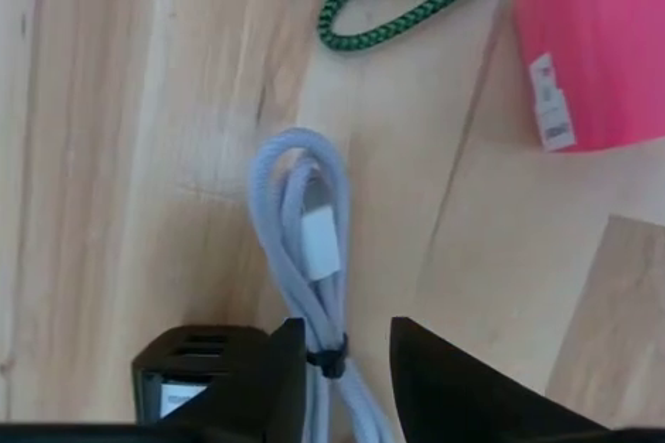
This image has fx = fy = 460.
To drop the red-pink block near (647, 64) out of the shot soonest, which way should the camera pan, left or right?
left
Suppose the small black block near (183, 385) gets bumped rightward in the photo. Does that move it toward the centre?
yes
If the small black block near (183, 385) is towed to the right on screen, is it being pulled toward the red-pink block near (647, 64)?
yes
